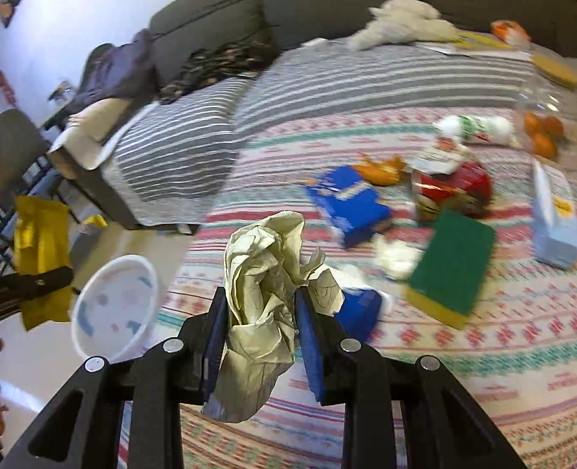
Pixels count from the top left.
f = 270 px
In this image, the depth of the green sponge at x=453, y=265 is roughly 7 in.
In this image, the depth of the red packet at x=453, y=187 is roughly 8 in.
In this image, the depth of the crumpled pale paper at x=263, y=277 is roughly 4 in.
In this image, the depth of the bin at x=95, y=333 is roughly 13 in.
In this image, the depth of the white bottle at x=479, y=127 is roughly 10 in.
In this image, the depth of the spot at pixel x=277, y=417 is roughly 6 in.
